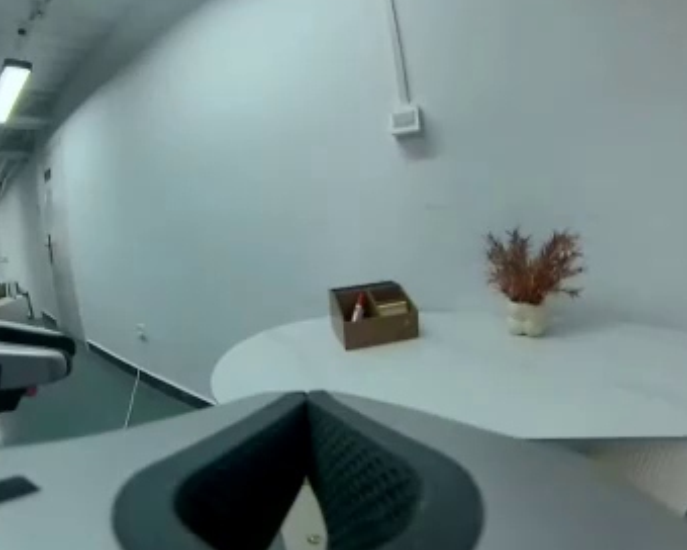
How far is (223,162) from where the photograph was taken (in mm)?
1205

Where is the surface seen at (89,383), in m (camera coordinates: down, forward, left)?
(0.886, 1.817, 1.876)

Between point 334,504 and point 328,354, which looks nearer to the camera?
point 334,504

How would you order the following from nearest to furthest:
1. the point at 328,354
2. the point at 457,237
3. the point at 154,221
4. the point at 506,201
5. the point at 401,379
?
the point at 401,379 < the point at 328,354 < the point at 506,201 < the point at 457,237 < the point at 154,221

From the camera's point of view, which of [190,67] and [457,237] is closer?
[457,237]

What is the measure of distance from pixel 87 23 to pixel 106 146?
0.979 m

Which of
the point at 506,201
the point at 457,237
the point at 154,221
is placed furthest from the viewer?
the point at 154,221

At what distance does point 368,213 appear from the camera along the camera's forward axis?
99.5 centimetres

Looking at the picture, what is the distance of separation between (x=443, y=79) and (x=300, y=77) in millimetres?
520

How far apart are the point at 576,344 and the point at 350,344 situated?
541 millimetres

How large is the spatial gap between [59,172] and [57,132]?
1.418 ft

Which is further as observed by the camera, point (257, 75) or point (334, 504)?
point (257, 75)

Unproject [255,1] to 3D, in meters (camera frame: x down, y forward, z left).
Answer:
(-1.172, 0.964, 0.350)

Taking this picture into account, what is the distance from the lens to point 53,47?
134.9cm

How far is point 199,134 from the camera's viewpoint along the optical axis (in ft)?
4.048

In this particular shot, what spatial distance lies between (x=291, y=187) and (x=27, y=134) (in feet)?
13.385

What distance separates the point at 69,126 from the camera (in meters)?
1.882

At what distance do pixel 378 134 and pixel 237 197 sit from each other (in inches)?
25.62

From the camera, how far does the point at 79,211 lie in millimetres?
1961

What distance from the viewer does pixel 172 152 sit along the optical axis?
4.386 ft

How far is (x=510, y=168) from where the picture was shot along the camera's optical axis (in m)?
0.794

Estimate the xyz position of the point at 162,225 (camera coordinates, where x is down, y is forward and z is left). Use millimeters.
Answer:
(-256, 1471, 986)

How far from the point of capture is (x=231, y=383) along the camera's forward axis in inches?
24.15
